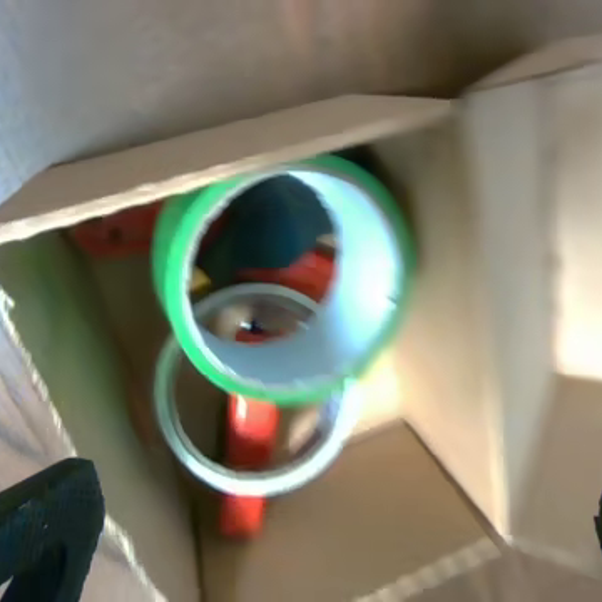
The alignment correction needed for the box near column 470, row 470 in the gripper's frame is 6cm right and 11cm down.
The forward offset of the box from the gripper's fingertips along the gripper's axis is 13cm.
